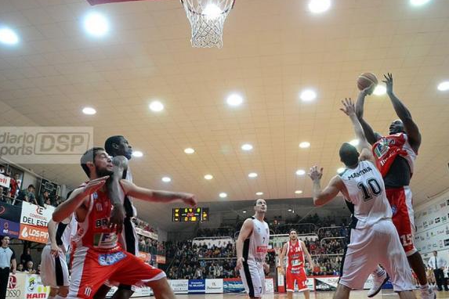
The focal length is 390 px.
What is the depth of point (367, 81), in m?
4.750
